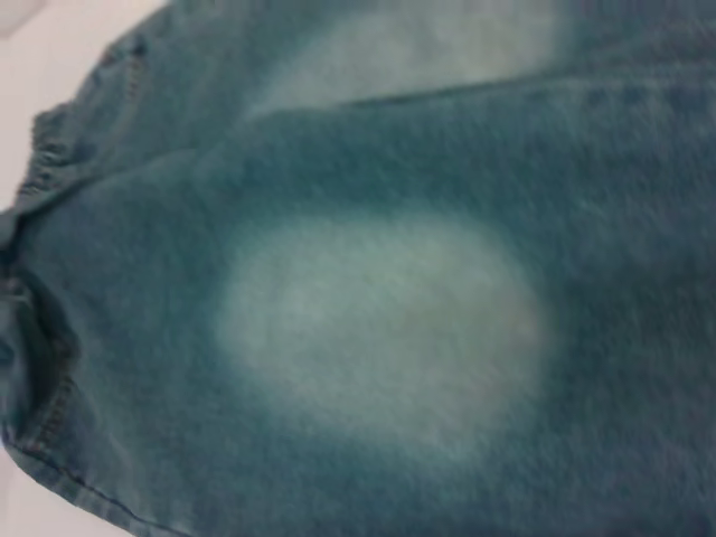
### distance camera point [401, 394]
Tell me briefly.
Point [401, 394] is at a depth of 268 mm.

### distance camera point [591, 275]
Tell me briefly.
Point [591, 275] is at a depth of 230 mm.

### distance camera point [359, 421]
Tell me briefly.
Point [359, 421] is at a depth of 277 mm.

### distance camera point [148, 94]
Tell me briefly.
Point [148, 94] is at a depth of 445 mm.

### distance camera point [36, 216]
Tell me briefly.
Point [36, 216] is at a depth of 456 mm.

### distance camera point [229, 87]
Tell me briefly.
Point [229, 87] is at a depth of 389 mm.

